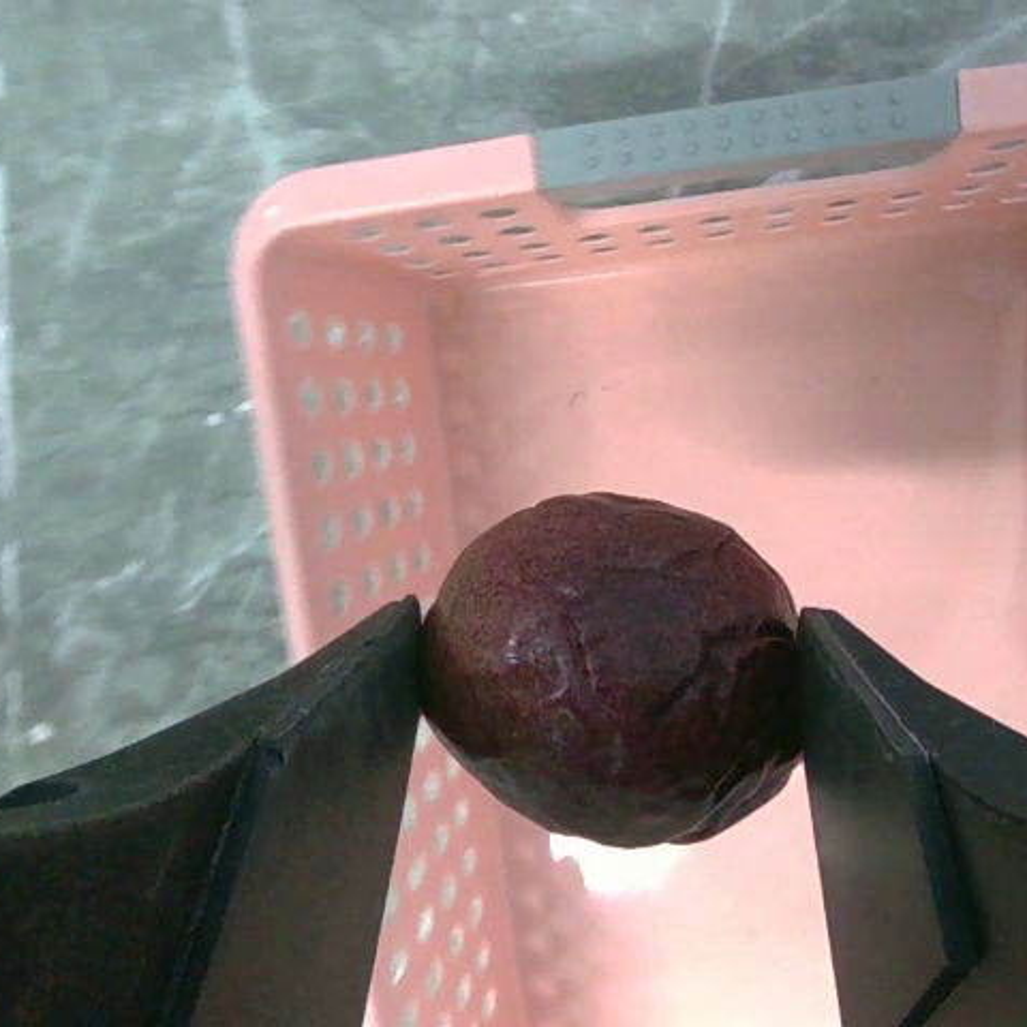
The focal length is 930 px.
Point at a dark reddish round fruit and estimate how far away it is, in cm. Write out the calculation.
Position in the image: (612, 690)
Edges: (428, 670), (792, 670)
Size in the image = 792 − 428 = 364 px
Real size ≈ 5.3 cm
Distance from the camera = focal length × real size / size in the image = 930 × 5.3 / 364 = 13.5 cm
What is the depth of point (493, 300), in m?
0.261
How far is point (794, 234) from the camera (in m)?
0.241
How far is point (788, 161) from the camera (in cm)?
17.6
